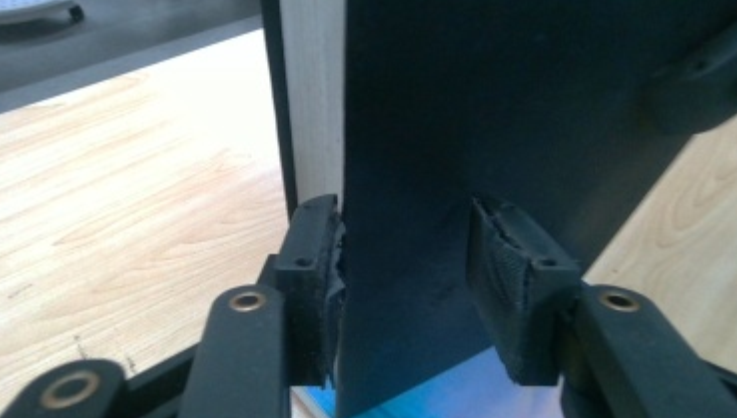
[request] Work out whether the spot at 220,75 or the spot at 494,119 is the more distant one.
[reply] spot at 220,75
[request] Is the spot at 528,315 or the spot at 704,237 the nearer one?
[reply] spot at 528,315
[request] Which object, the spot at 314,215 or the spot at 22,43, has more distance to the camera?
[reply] spot at 22,43
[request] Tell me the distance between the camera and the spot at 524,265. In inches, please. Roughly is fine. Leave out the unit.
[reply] 3
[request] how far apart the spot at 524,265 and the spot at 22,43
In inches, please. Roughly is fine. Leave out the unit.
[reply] 79
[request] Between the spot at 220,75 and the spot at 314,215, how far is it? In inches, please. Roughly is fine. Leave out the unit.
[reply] 16
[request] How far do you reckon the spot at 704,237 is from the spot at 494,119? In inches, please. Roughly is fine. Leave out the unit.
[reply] 14
